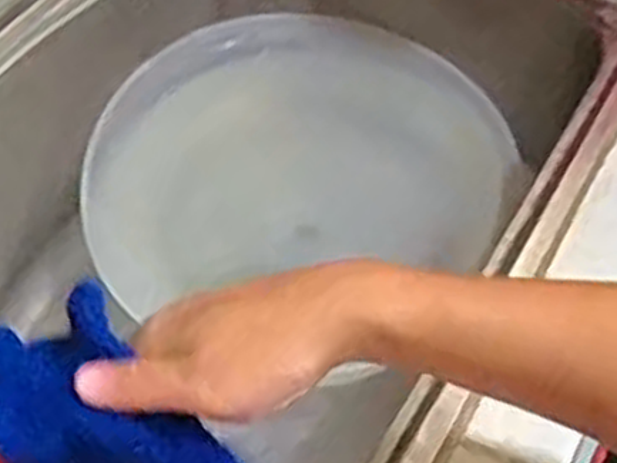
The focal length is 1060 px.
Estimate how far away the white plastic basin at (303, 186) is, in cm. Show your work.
Edge pixels: (79, 200), (511, 130)
Actual size ≈ 36.5 cm
Apparent size = √((511 - 79)² + (200 - 130)²) = 438 px
Depth = focal length × actual size / apparent size = 1060 × 36.5 / 438 = 88.3 cm
